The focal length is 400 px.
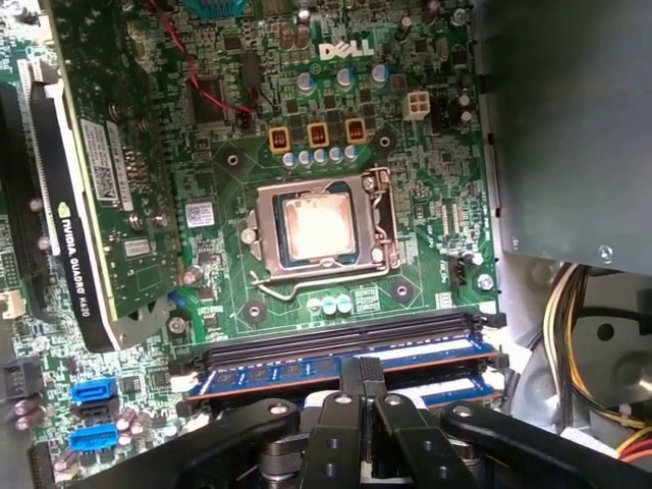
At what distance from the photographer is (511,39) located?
0.181 metres

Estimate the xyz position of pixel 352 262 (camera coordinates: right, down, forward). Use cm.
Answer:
(1.3, 0.7, 19.8)

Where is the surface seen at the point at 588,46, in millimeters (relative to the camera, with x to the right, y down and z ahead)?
(89, -69, 136)

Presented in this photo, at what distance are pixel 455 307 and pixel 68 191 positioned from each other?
0.176 m

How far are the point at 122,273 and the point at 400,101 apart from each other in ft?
0.481

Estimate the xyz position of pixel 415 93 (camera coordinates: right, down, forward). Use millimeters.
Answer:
(41, -72, 186)

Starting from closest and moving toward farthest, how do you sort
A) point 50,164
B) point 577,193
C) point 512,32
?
point 50,164 → point 577,193 → point 512,32

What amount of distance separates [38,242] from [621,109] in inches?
9.39

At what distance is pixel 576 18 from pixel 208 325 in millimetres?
198

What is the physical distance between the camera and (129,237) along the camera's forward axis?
0.144 meters

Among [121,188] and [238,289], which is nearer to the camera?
[121,188]

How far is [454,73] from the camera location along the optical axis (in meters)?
0.198

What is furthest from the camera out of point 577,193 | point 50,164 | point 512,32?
point 512,32

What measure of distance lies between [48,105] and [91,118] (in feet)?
0.038

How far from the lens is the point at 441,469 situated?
0.263ft

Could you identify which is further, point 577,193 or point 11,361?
point 11,361

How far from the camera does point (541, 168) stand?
0.565 feet

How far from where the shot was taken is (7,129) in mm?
184

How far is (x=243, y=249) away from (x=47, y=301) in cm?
9.9

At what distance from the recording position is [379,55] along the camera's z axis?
0.196 meters

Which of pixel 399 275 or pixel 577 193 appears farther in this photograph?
pixel 399 275

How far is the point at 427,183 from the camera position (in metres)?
0.202

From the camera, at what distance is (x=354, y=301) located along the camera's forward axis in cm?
20.4
